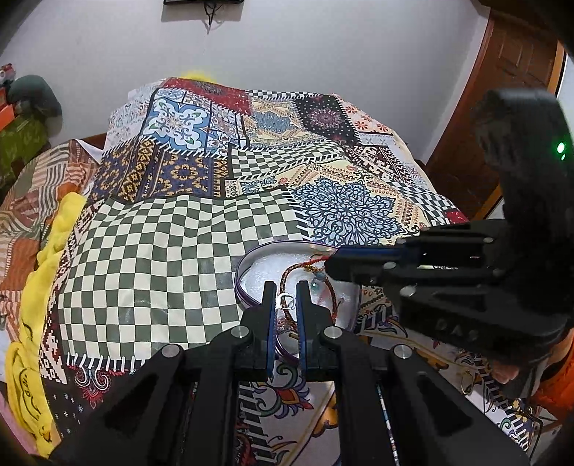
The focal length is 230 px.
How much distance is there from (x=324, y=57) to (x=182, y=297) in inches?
55.88

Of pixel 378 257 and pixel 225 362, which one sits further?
pixel 378 257

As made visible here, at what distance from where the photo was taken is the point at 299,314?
97 mm

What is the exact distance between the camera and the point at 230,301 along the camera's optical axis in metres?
0.179

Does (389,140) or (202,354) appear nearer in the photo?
(202,354)

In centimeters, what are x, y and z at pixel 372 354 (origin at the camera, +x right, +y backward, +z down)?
(3.0, -6.8, 4.3)

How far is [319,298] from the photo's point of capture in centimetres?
16.9

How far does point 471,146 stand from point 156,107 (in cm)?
209.1

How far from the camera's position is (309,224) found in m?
0.233

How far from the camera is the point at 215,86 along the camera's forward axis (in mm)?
541

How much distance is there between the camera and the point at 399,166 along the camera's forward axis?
517mm

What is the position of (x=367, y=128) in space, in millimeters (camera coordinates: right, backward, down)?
(232, -574, -300)

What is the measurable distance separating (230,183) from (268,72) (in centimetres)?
110.9

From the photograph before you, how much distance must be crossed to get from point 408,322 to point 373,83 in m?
1.645

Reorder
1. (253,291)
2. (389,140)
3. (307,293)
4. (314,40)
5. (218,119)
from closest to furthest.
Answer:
(307,293)
(253,291)
(218,119)
(389,140)
(314,40)

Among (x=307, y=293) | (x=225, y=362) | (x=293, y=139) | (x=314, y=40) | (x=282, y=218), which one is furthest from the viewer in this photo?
(x=314, y=40)

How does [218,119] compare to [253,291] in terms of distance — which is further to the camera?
[218,119]

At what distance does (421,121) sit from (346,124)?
1553 mm

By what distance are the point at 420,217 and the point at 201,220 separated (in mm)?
257

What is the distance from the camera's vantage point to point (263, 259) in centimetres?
18.4

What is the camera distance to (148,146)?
274 millimetres

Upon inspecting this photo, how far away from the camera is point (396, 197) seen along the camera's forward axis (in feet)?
0.887

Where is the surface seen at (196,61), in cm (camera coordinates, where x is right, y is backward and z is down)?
(-47.8, -86.4, -90.1)
